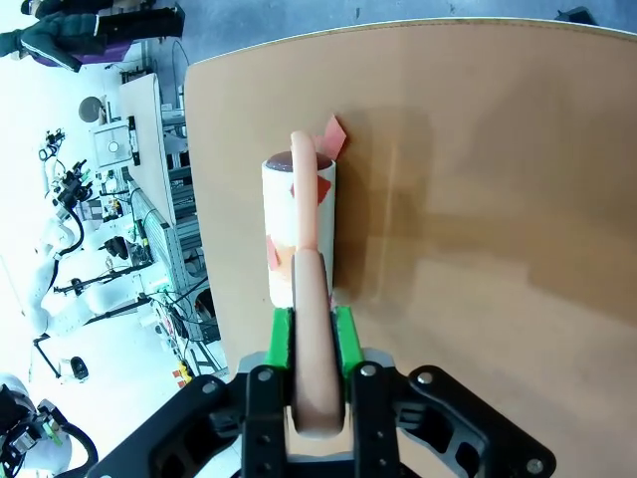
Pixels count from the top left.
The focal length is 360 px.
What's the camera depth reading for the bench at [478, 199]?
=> Approximately 15.2 cm
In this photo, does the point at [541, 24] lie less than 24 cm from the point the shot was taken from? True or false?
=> True
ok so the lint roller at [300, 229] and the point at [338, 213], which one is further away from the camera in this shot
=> The point at [338, 213]
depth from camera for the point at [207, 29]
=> Approximately 213.5 cm
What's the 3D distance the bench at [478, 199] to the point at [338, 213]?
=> Approximately 10.7 cm
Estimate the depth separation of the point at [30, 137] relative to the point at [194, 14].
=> Approximately 90.6 cm
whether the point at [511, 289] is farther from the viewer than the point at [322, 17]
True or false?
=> False
